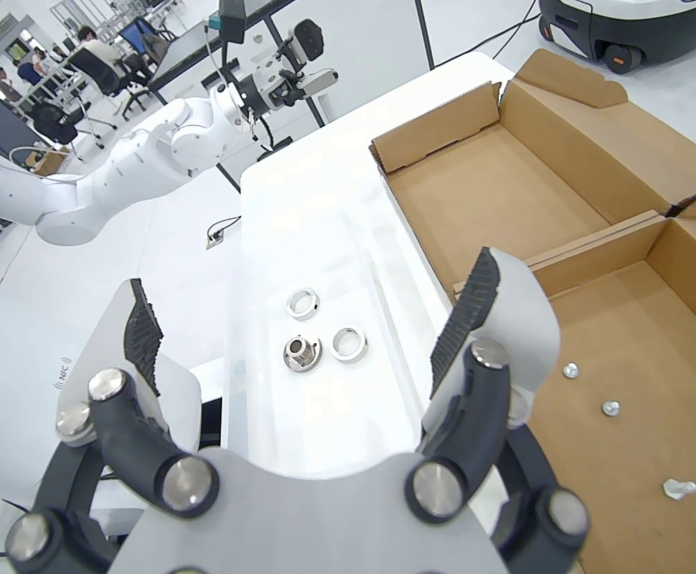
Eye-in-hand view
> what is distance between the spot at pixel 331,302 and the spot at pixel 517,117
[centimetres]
About 40.3 cm apart.
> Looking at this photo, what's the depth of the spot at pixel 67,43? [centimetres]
The spot at pixel 67,43 sits about 370.4 cm away.
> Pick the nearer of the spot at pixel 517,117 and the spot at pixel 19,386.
The spot at pixel 19,386.
